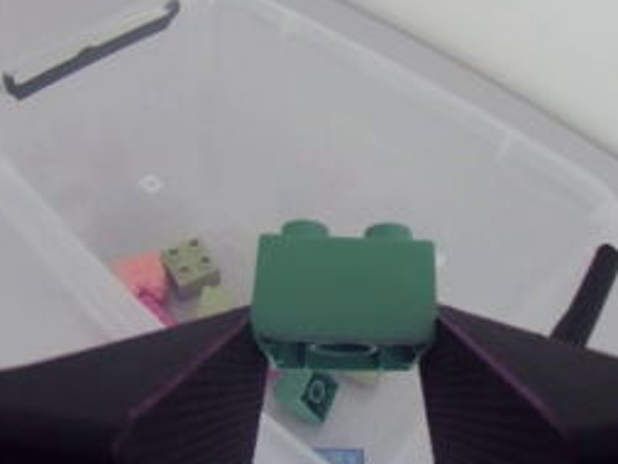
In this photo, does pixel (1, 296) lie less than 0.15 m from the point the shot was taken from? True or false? false
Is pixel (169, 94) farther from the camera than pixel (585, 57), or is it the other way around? pixel (585, 57)
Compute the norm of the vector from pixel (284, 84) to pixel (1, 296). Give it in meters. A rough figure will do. 0.25 m
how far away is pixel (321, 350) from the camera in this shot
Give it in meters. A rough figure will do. 0.10 m
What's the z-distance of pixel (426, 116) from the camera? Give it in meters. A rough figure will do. 0.27 m
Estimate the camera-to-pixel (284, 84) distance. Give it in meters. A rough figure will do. 0.32 m
